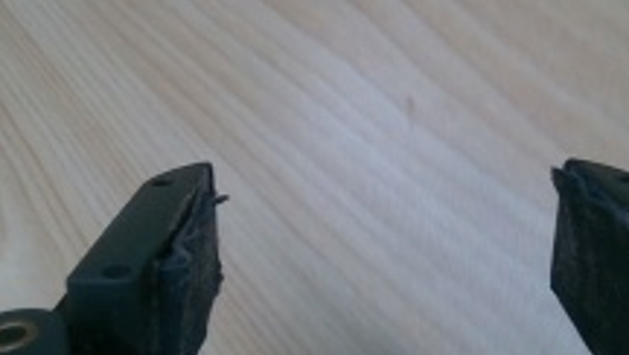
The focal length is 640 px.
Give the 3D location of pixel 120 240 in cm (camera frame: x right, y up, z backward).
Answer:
(-2.3, -0.7, -7.7)

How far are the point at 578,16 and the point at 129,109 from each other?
0.134 metres

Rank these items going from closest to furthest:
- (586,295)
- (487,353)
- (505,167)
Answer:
(586,295)
(487,353)
(505,167)

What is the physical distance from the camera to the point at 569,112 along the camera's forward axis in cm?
17.2

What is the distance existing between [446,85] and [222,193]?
0.225 feet

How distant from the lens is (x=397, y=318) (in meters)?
0.146

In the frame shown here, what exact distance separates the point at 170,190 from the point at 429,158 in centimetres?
9.0

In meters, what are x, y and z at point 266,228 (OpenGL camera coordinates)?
(-0.012, -0.012, -0.156)

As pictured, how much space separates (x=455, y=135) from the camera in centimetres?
16.8

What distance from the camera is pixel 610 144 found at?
0.168 m

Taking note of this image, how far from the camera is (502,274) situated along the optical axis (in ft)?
0.496

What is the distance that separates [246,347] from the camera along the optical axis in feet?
0.470

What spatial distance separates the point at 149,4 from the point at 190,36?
0.018m

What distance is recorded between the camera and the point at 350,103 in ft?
0.566

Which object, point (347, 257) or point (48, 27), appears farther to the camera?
point (48, 27)

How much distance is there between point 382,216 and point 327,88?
41 mm

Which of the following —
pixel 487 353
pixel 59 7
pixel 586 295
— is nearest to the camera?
pixel 586 295

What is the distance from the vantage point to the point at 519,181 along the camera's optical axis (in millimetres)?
162

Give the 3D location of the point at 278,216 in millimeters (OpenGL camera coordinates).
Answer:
(-9, -10, -157)

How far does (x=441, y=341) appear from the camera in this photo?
0.472 feet

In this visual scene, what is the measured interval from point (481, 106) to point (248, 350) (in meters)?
0.089

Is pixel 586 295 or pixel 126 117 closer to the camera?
pixel 586 295
